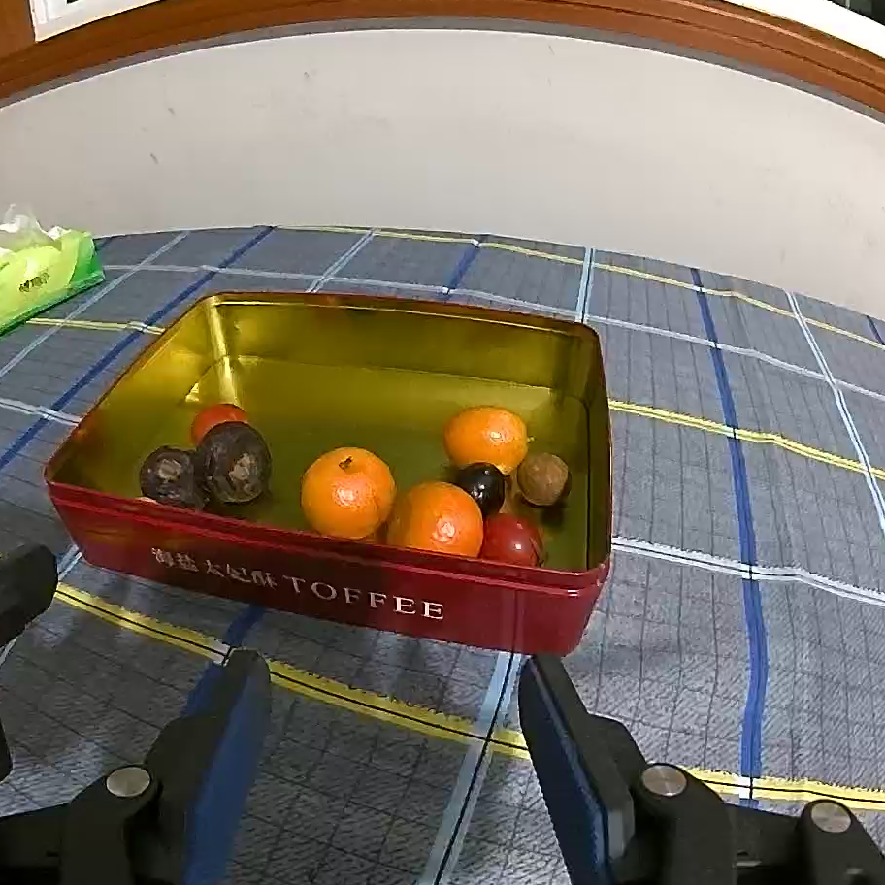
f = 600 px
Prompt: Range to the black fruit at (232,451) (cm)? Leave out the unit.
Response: 26

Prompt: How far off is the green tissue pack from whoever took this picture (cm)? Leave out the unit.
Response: 43

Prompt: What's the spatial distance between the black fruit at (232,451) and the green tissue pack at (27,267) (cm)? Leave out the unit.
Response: 36

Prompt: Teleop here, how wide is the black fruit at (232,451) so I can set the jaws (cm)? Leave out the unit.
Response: 4

